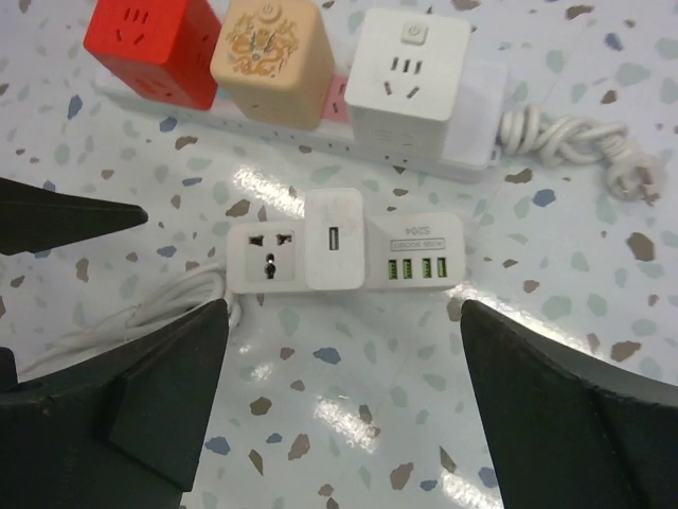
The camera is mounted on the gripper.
**If the gripper was sweeping rightward in the camera view to line up with the small white power strip @ (413, 253) and stopped now, which describes its error, overshot or stopped short?**
stopped short

**A list of the two items meant to run from right to left was accidentally written left to right. Which item heads that mistaken list, the long white power strip @ (471, 111) or the plug?**
the plug

**Is the long white power strip @ (471, 111) lost if only the right half of the frame is kept?**
no

**If this picture were rotated 90 degrees counterclockwise, which of the long white power strip @ (471, 111) or the plug would be further left?**
the long white power strip

